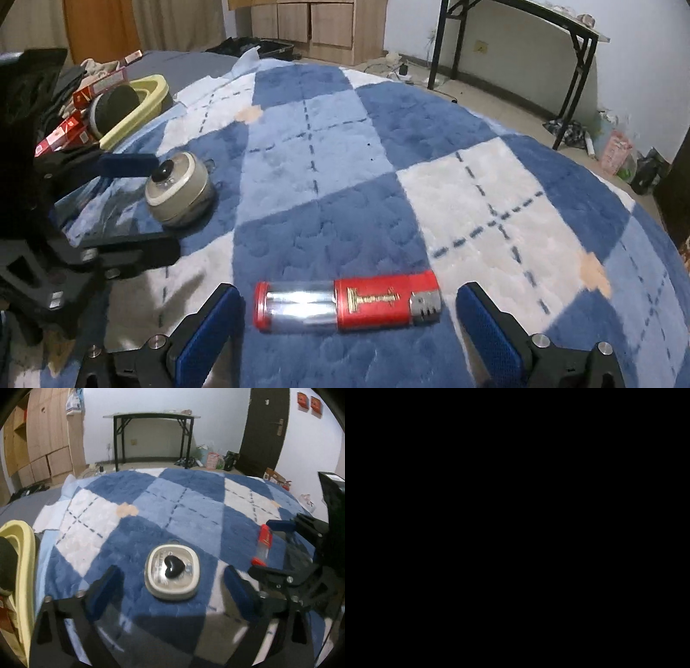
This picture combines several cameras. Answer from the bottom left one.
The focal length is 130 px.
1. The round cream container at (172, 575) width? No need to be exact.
About 4 centimetres.
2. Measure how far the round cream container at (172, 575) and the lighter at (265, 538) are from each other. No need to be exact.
About 14 centimetres.
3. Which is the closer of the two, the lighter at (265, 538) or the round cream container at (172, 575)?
The round cream container.
